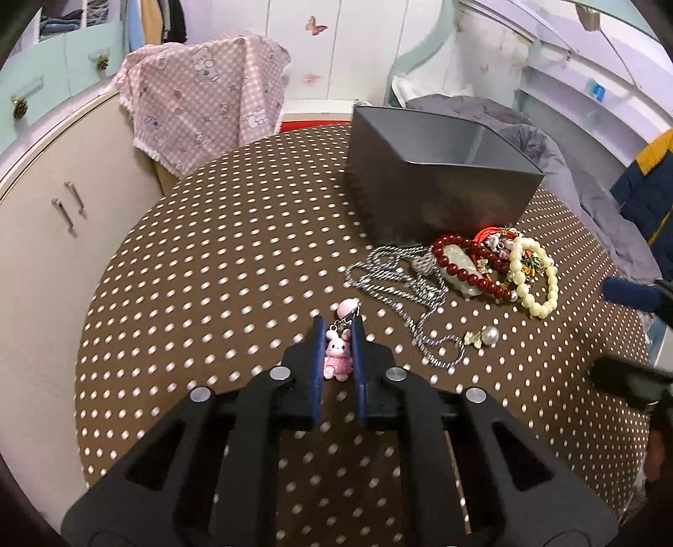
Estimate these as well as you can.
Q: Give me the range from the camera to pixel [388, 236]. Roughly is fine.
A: 0.17 meters.
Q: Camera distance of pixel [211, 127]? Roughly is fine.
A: 0.74 meters.
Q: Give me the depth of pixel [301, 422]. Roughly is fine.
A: 0.07 meters.
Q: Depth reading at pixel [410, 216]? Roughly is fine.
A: 0.15 meters.
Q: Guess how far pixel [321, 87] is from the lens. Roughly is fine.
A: 1.33 meters.
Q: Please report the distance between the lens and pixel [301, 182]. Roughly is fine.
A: 0.21 meters.
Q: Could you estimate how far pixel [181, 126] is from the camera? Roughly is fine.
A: 0.70 meters.
